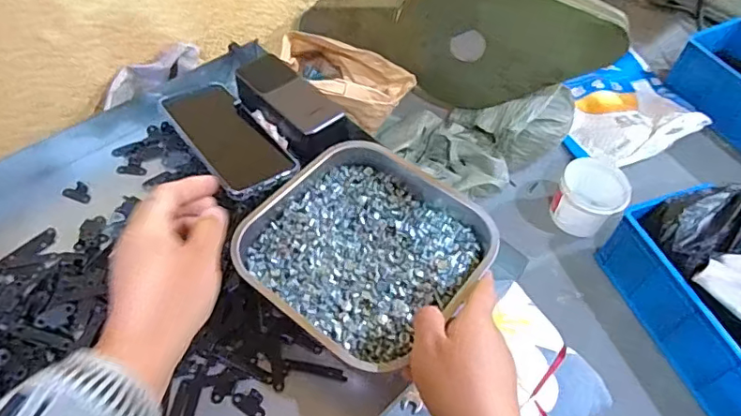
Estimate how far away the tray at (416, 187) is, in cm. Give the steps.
Edge pixels: (286, 183), (450, 318)
Real span ~ 18.1 cm
Span in pixels = sqrt((450 - 286)**2 + (318 - 183)**2) = 212 px
Focal length ~ 530 px
Distance = focal length * real span / span in pixels = 530 * 18.1 / 212 = 45.2 cm
